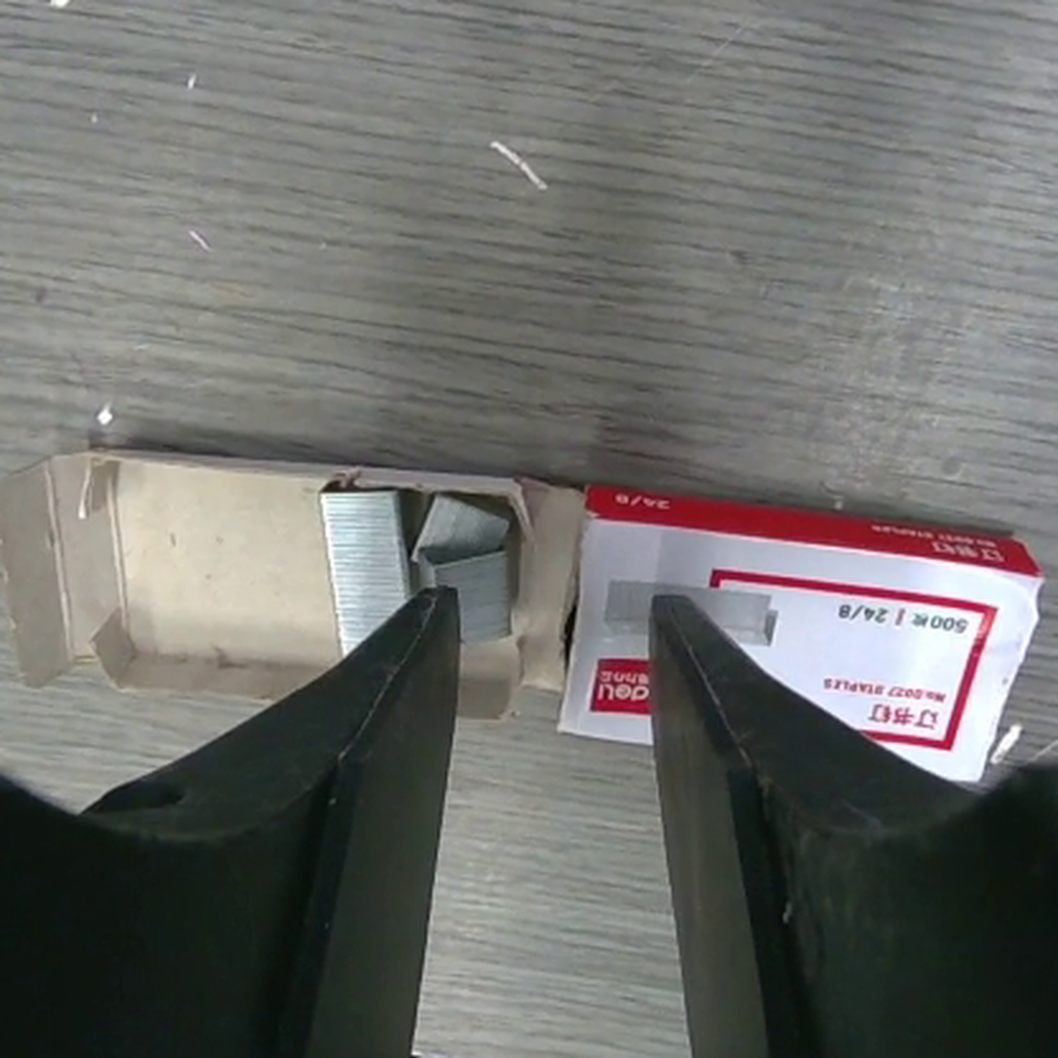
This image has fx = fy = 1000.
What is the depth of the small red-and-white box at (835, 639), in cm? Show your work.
Physical size ≈ 6.6 cm
Endpoints: (578, 609), (1020, 661)
Size in pixels = sqrt((1020 - 578)^2 + (661 - 609)^2) = 445 px
Distance from the camera = focal length * physical size / size in pixels = 1000 * 6.6 / 445 = 14.8 cm
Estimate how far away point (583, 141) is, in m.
0.14
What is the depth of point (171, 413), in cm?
15.7
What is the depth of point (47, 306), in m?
0.15
